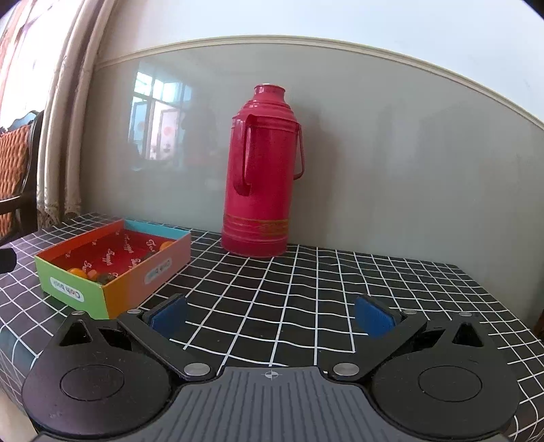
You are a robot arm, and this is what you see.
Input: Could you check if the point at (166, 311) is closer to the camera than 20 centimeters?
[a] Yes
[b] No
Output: [a]
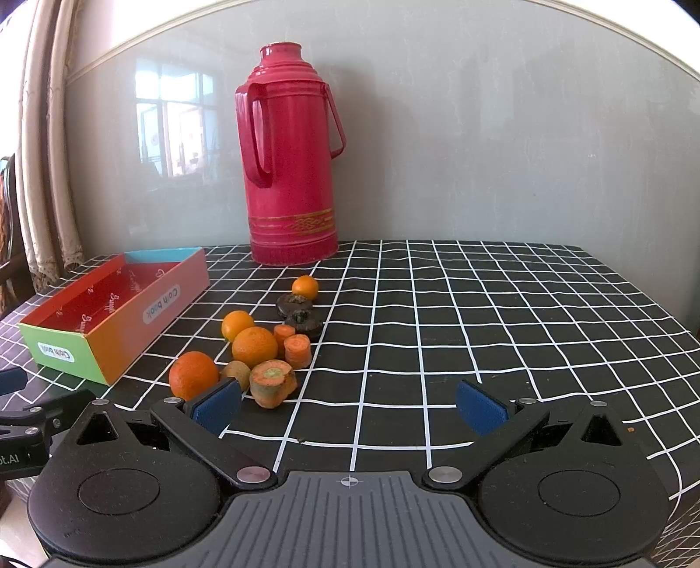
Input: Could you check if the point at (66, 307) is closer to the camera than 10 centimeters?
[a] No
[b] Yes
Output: [a]
